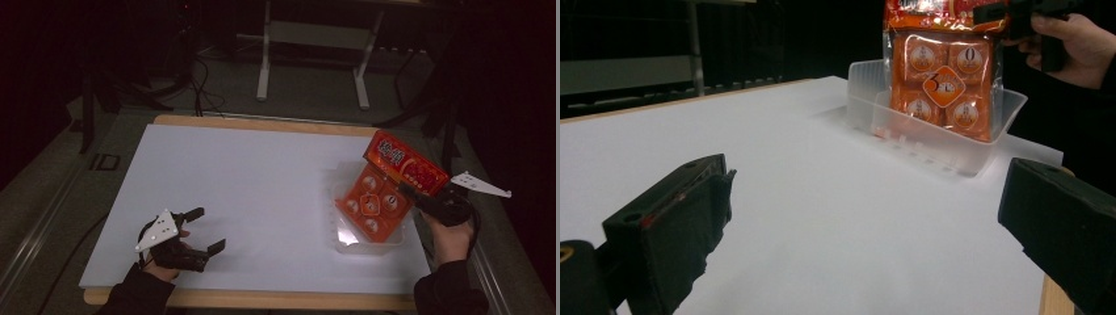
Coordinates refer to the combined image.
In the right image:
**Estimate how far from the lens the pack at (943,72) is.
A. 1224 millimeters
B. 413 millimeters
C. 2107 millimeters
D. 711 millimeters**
B. 413 millimeters

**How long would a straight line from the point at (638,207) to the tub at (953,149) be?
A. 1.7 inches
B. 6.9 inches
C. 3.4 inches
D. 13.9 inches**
D. 13.9 inches

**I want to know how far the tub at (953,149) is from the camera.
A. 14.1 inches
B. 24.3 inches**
A. 14.1 inches

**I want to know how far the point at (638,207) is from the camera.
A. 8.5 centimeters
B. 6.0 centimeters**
B. 6.0 centimeters

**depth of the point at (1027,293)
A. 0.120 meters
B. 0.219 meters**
B. 0.219 meters

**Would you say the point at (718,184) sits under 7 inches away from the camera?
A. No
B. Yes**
B. Yes

